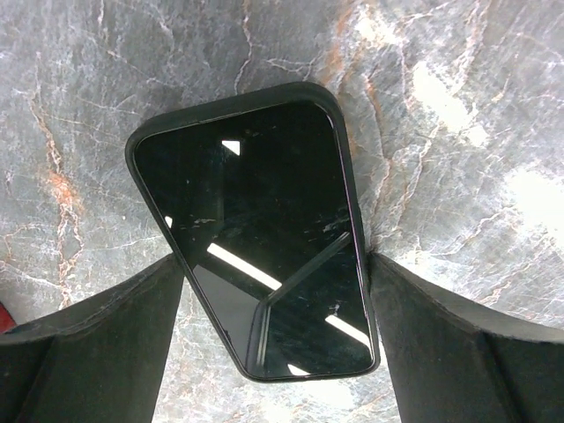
**Compute the depth of the black phone in camera coordinates.**
about 0.120 m

**Would you mind estimating how wide the black phone is?**
about 0.075 m

